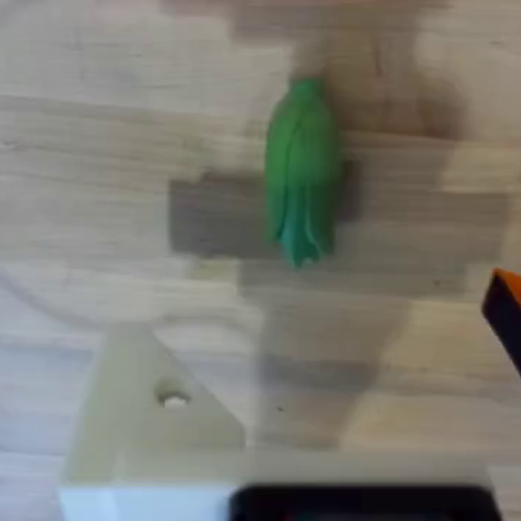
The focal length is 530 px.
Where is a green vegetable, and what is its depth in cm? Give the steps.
Location: (301, 146)
Edge pixels: (303, 80), (303, 264)
Apparent size = 264 - 80 = 184 px
Real size ≈ 8.8 cm
Distance = focal length * real size / apparent size = 530 * 8.8 / 184 = 25.3 cm
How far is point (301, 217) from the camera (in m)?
0.254
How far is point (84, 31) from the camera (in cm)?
25.7
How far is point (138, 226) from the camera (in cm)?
29.2
